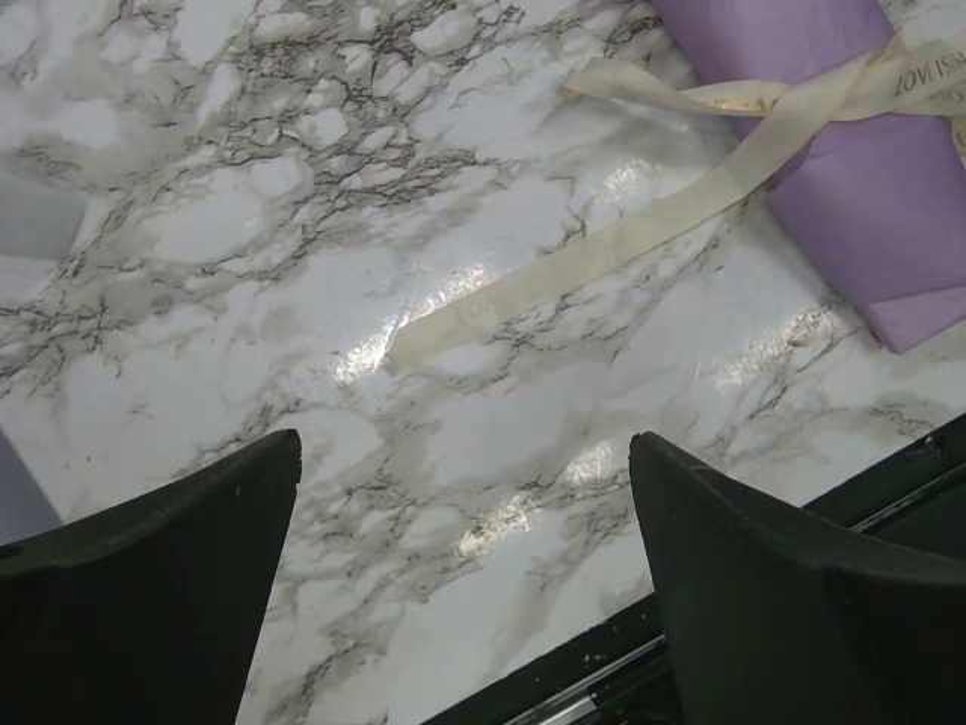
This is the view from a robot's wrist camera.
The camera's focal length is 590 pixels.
Query: If you stood in front of the camera, facing it, which way, left or right, would you turn your head to look straight at the lilac paper at pixel (870, 203)?
Result: Left
Query: Would the NumPy slice img[:, img.shape[1] // 2:] include the part of the lilac paper at pixel (870, 203)?
Result: Yes
